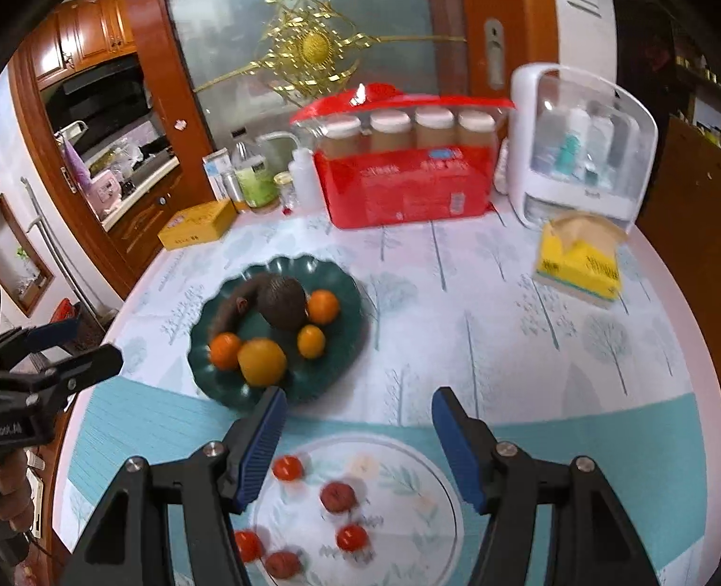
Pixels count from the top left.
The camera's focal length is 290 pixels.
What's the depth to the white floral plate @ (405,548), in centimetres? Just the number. 17.7
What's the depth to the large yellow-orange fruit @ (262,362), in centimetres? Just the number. 28.3
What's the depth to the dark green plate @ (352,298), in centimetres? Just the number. 35.3
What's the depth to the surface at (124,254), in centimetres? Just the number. 103.6
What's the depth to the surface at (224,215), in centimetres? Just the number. 56.6
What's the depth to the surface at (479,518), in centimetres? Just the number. 18.4
